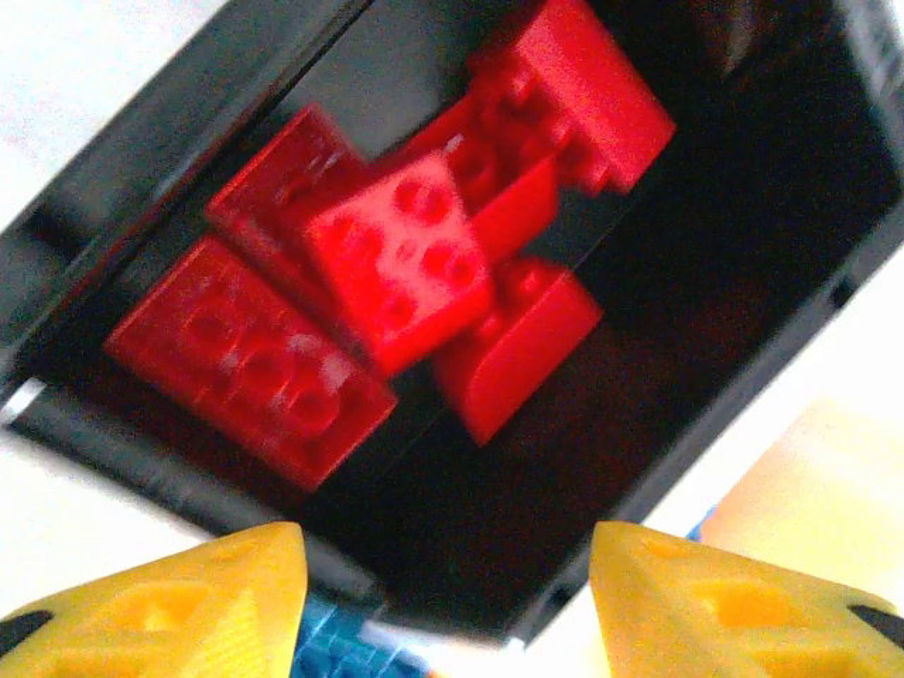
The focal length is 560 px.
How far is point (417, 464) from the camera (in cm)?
17.5
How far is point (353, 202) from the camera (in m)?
0.12
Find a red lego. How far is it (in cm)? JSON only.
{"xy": [212, 338], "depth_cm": 13.1}
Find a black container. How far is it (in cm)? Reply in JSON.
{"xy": [764, 215], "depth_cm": 14.0}
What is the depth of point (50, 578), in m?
0.16
